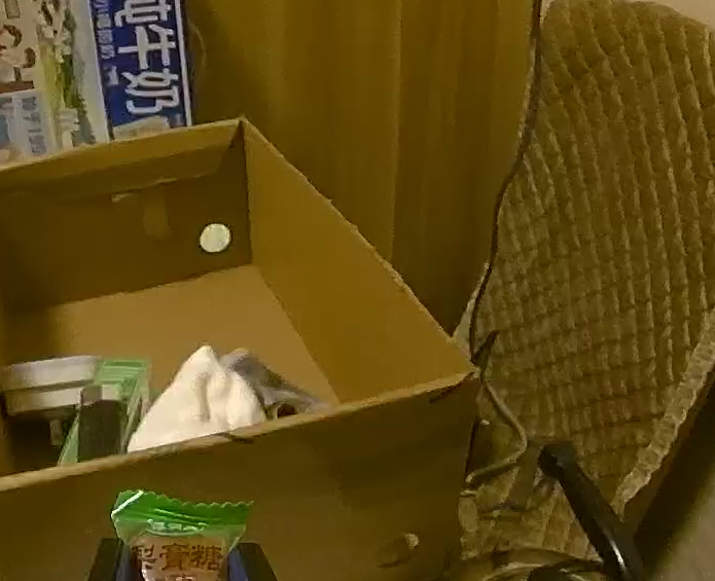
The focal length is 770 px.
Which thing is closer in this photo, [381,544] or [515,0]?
[381,544]

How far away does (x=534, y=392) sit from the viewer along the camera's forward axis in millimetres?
946

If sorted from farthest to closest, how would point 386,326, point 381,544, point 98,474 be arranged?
point 386,326 > point 381,544 > point 98,474

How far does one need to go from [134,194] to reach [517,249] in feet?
1.823

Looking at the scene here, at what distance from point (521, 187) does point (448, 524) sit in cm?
66.1

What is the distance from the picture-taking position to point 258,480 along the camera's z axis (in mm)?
293

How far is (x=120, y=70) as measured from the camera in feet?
2.395

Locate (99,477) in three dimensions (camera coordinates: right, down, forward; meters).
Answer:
(-0.092, 0.067, 0.261)

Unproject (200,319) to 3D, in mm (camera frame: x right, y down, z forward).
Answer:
(-117, 21, 568)

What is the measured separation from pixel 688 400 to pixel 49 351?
22.28 inches

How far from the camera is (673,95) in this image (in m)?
0.697

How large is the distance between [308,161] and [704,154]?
49.5cm

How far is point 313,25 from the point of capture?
34.58 inches

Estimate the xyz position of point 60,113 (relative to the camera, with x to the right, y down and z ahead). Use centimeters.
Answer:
(-29.6, -18.8, 73.6)

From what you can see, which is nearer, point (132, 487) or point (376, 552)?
point (132, 487)

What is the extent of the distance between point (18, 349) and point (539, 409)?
640 mm

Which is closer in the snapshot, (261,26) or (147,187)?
(147,187)

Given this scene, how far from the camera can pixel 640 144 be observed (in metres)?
0.750

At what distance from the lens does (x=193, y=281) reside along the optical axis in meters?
0.607

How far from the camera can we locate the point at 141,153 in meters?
0.540

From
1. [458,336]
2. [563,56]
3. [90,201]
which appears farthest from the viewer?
[458,336]

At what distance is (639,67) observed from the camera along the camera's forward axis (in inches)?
29.18

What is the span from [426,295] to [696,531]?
52.4 cm
